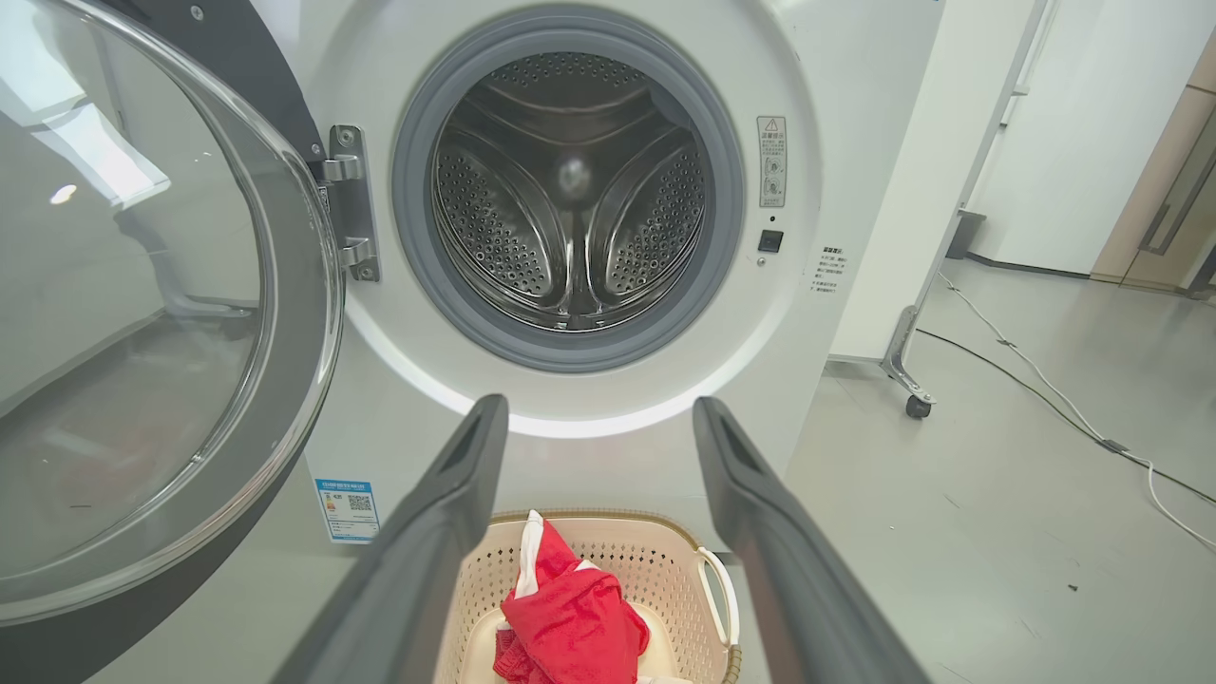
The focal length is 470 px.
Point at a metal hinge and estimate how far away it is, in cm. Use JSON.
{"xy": [344, 188], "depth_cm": 39.7}
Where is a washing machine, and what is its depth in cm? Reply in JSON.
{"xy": [538, 196], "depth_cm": 72.0}
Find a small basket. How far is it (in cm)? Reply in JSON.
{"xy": [639, 547], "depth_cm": 53.0}
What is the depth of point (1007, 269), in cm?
256.1
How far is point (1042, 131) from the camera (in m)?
2.316
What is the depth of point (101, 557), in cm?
19.6
